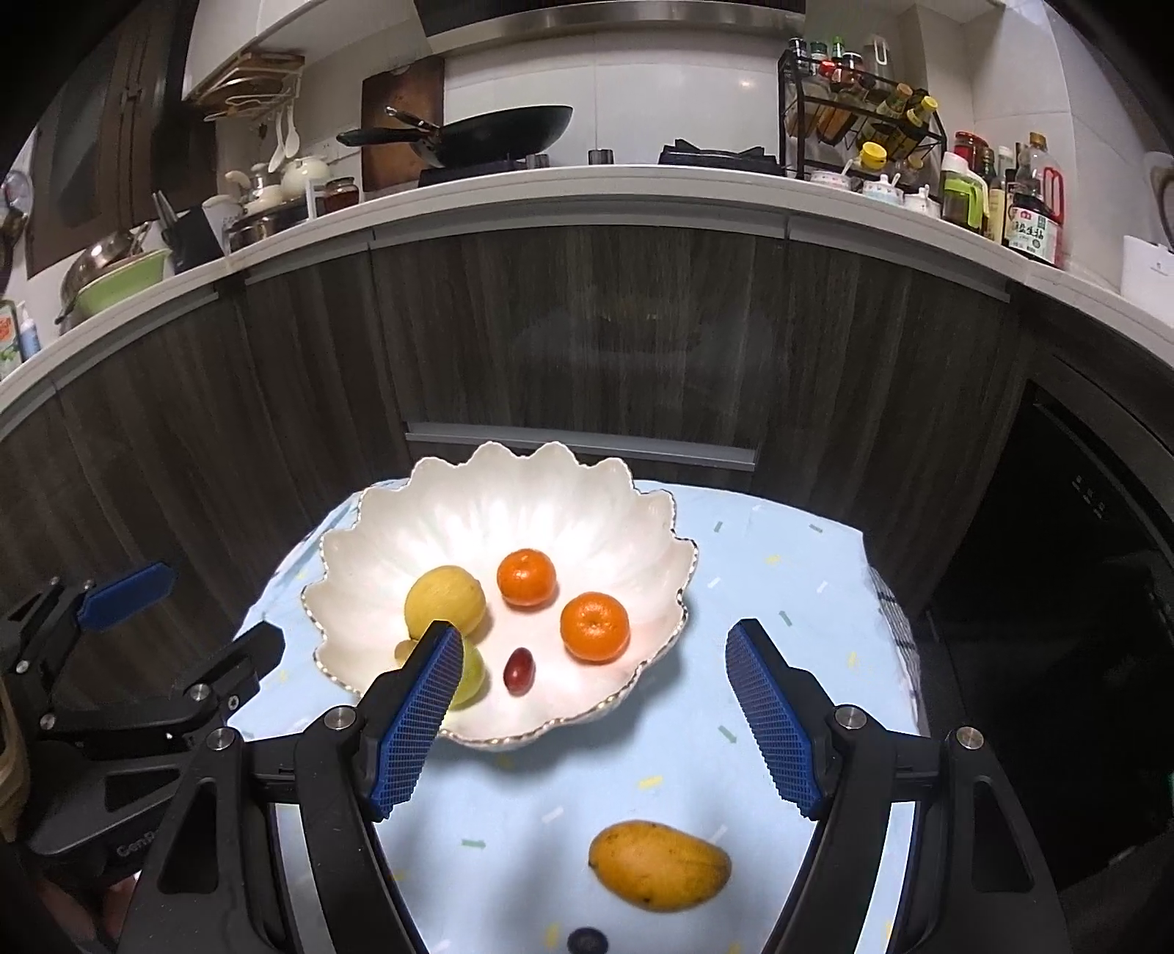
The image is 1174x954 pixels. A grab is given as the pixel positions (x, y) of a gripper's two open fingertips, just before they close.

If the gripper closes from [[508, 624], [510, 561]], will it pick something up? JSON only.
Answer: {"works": true}

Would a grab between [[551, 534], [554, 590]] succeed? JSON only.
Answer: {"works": false, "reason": "finger_hits_object"}

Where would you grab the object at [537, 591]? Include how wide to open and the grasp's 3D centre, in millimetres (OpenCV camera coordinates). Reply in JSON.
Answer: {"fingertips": [[475, 605], [583, 581]], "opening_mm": 86, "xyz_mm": [-49, 68, 342]}

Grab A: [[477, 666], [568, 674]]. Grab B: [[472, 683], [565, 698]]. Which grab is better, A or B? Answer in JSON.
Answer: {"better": "A", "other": "blocked"}

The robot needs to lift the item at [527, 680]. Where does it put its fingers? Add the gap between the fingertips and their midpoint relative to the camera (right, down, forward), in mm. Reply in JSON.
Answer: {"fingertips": [[492, 672], [550, 677]], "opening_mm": 41, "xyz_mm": [-49, 115, 290]}

